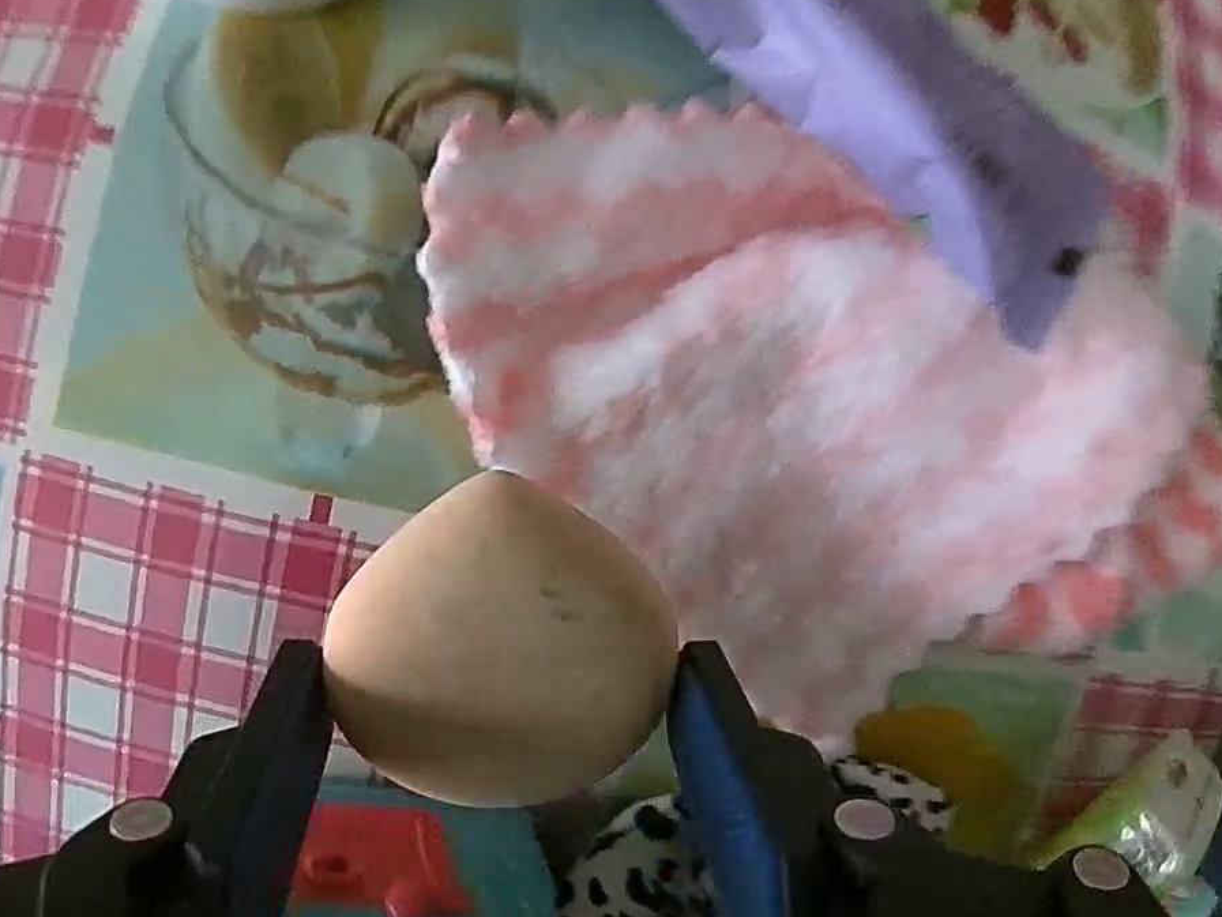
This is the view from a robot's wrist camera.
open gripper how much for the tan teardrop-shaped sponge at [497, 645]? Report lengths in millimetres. 46 mm, roughly.
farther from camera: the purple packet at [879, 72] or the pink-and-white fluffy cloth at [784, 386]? Probably the pink-and-white fluffy cloth.
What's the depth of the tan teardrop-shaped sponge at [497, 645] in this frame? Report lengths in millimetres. Around 101 mm.
